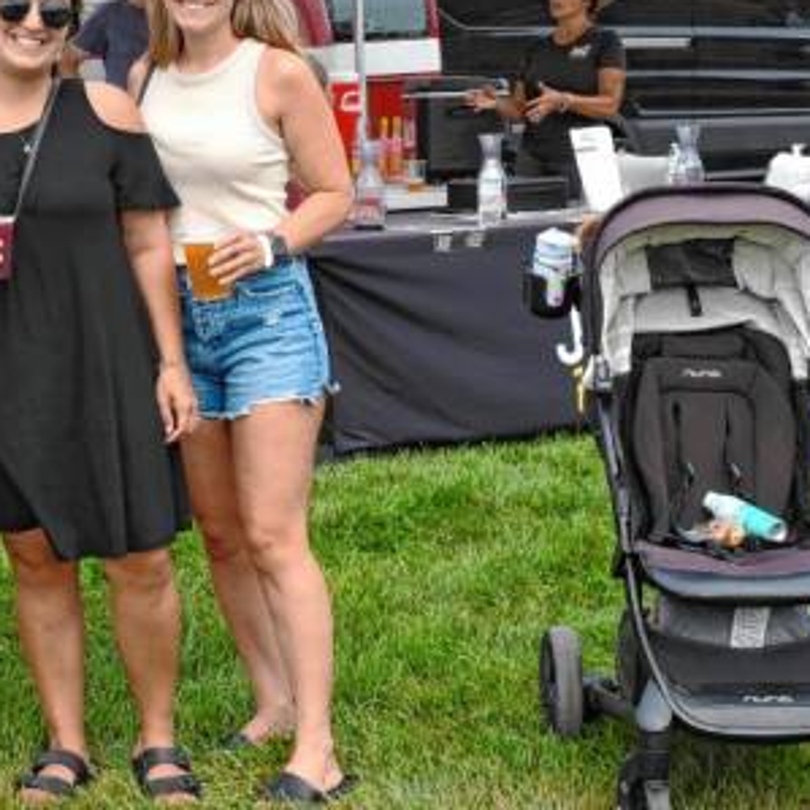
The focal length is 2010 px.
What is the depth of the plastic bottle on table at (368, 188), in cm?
736.3
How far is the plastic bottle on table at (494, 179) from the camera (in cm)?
746.9
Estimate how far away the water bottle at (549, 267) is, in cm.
453.9
